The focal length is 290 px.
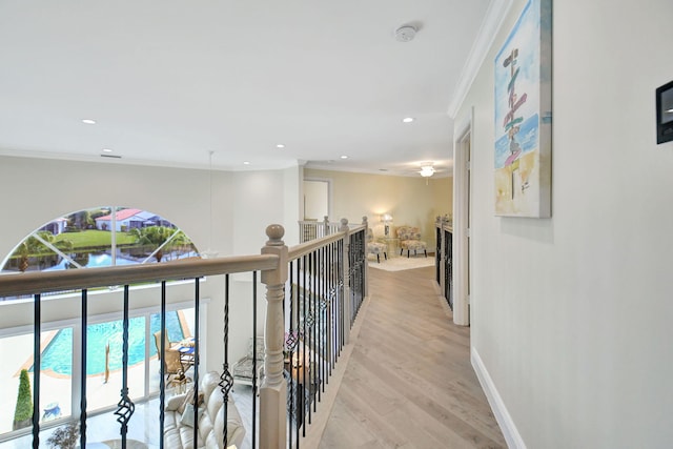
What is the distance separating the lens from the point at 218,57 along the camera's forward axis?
214cm

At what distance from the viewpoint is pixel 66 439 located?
455cm

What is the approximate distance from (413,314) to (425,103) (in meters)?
2.42

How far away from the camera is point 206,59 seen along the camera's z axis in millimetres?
2168

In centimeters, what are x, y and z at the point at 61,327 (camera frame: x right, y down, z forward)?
(-537, 201, 564)

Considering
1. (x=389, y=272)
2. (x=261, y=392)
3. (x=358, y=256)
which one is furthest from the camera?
(x=389, y=272)

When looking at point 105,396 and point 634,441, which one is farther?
point 105,396

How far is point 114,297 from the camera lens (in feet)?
20.5

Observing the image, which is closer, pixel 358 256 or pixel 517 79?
pixel 517 79

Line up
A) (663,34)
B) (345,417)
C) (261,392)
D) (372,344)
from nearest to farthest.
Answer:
(663,34) → (261,392) → (345,417) → (372,344)

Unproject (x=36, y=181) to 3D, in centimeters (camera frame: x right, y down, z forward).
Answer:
(-557, -80, 536)

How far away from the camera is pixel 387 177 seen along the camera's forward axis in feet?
27.5

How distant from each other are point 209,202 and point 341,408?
6.47 meters

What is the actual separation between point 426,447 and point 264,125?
12.2 ft

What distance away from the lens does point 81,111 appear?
3289 millimetres

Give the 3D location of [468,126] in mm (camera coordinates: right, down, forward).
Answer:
(1183, -877, 2588)

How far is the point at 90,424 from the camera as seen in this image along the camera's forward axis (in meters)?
5.52

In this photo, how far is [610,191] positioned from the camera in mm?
806

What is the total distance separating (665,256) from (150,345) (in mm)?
8370

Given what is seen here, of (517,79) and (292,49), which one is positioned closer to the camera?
(517,79)

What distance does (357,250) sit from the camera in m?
3.57

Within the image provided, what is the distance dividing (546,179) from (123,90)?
3.42m

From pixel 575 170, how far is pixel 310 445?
5.84 ft
